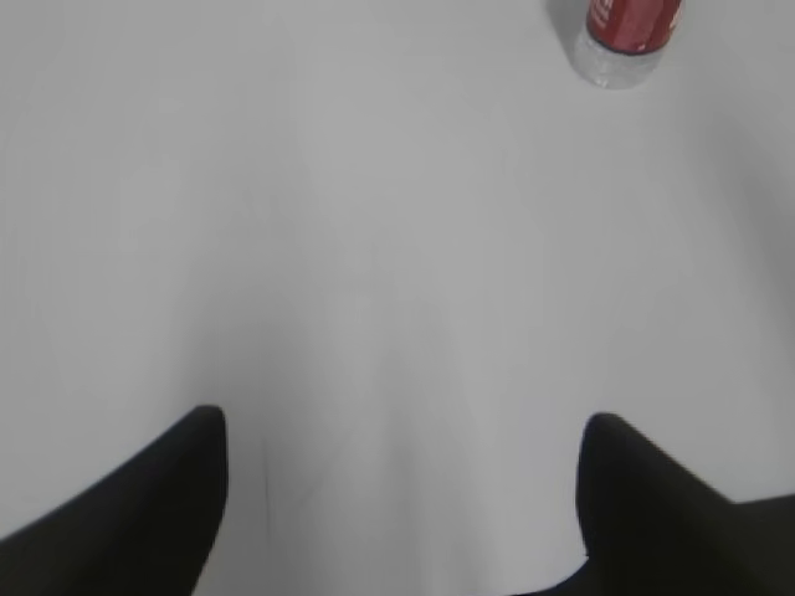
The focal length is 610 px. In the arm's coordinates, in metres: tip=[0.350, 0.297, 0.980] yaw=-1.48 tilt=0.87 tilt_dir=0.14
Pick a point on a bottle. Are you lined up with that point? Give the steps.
Bottle: at (622, 40)
Going straight down, the gripper lands at: (424, 550)
Gap right in the picture ~ 0.137 m
Gap up in the picture ~ 0.312 m
Picture right, in the arm's axes = (cos(yaw), sin(yaw)) = (cos(-1.48), sin(-1.48)) = (0.091, -0.996)
Picture up, in the arm's axes = (-sin(yaw), cos(yaw)) = (0.996, 0.091)
Move = gap right * picture right + gap up * picture up = 0.137 * (0.091, -0.996) + 0.312 * (0.996, 0.091) = (0.323, -0.108) m
Target = tip + move = (0.350, 0.297) + (0.323, -0.108) = (0.673, 0.189) m
Distance to move = sqrt(0.323**2 + (-0.108)**2) = 0.341 m
Lined up (within 0.02 m)? 0.341 >= 0.02, so no
